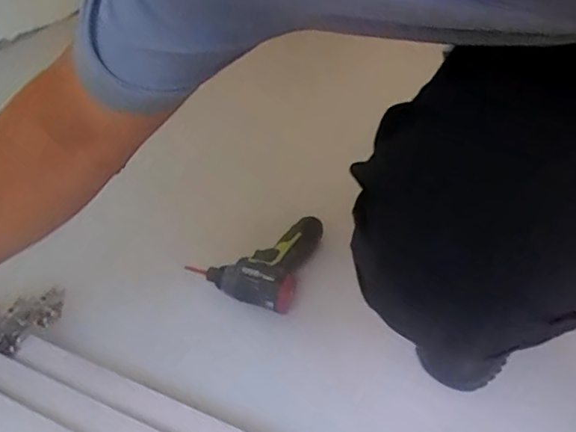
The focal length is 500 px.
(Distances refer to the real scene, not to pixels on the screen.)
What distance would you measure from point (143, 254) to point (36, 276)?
0.15 metres

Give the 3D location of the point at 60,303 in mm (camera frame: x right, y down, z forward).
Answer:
(-312, 119, 684)

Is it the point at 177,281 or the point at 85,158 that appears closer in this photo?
the point at 85,158

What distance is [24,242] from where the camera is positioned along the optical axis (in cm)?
49.0

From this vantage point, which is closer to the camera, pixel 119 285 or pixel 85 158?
pixel 85 158

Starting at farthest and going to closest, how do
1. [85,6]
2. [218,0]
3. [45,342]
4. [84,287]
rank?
1. [84,287]
2. [45,342]
3. [85,6]
4. [218,0]

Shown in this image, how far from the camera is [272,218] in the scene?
776mm

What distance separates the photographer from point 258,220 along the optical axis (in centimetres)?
77.2

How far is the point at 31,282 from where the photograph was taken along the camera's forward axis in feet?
2.12

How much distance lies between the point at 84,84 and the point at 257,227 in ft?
1.43

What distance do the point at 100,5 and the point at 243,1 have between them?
11.0 centimetres

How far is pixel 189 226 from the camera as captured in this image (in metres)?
0.77

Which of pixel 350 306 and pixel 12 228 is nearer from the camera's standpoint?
pixel 12 228

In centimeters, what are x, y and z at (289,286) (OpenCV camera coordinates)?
(0.2, 9.8, 68.9)

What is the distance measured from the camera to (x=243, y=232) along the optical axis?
2.542 feet

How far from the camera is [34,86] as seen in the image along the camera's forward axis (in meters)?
0.40

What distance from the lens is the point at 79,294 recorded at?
70.7 centimetres

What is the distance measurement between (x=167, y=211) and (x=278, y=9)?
1.575ft

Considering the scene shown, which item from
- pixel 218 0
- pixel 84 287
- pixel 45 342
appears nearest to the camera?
pixel 218 0

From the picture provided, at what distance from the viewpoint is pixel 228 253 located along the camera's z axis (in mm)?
774

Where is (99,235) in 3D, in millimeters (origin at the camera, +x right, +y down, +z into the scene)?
(-270, 27, 715)

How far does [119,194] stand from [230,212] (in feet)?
0.53

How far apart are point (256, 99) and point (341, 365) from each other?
1.251 ft
